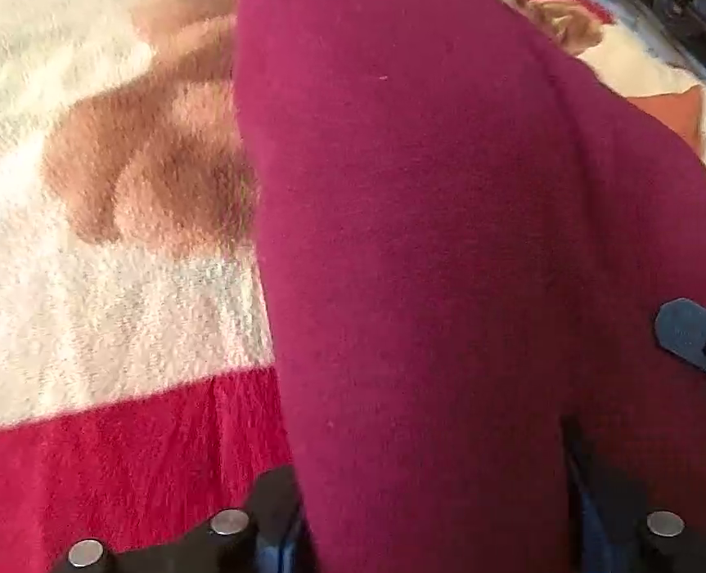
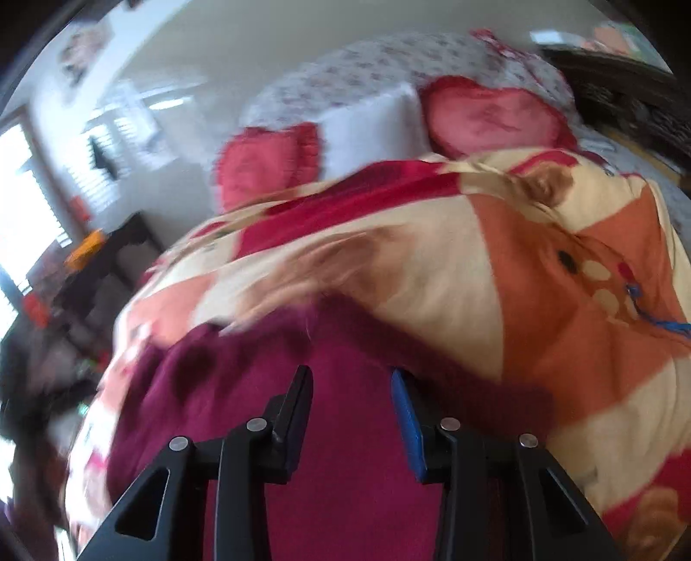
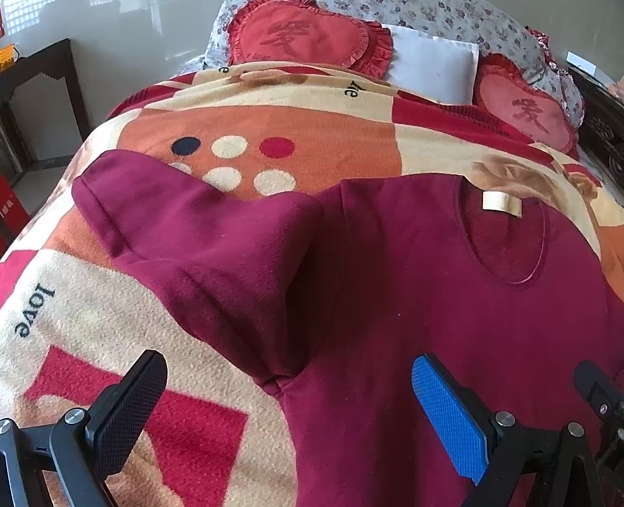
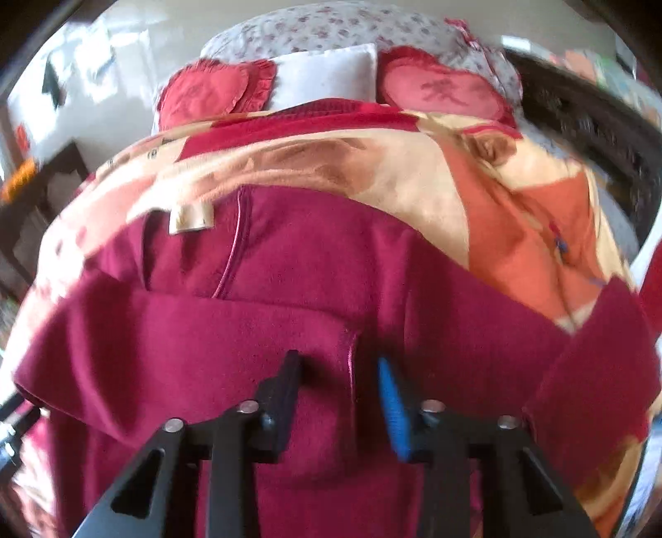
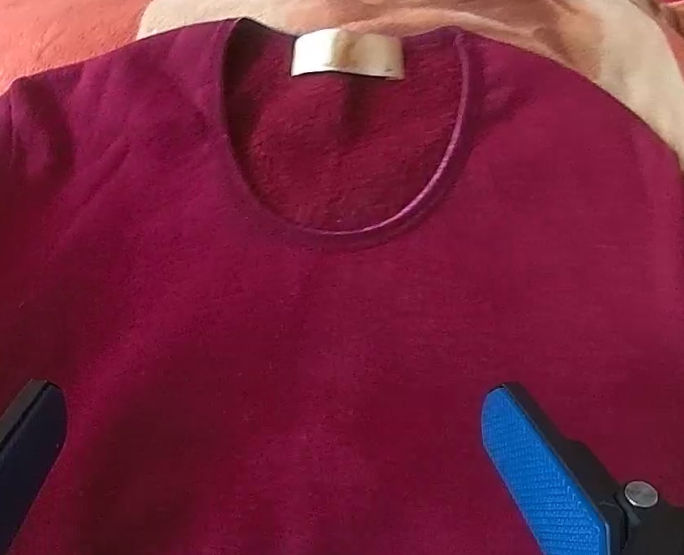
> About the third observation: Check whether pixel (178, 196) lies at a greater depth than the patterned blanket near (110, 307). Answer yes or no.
Yes
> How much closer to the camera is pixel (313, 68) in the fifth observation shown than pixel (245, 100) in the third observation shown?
14.3cm
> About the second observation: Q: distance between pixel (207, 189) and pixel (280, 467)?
151.6cm
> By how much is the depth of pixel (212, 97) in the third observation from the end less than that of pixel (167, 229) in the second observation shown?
106.0cm
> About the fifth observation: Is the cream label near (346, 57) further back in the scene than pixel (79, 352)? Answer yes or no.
Yes
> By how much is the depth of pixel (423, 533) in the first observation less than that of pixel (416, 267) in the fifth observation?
9.8cm
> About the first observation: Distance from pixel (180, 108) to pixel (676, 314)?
18.6cm
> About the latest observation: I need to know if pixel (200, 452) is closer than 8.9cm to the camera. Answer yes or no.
No
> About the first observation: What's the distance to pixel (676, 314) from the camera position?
13.8cm
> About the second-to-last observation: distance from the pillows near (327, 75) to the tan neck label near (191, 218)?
60.1cm
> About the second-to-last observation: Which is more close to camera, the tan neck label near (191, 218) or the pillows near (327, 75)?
The tan neck label
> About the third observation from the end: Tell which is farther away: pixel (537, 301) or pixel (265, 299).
Pixel (537, 301)
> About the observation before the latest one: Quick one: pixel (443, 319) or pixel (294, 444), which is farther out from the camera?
Pixel (443, 319)
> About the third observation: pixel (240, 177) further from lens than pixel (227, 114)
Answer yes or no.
No
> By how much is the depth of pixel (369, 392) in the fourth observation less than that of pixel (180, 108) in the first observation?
6.0cm
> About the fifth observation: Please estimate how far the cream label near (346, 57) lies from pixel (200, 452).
16.1cm
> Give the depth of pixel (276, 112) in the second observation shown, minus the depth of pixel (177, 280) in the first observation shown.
51.5cm
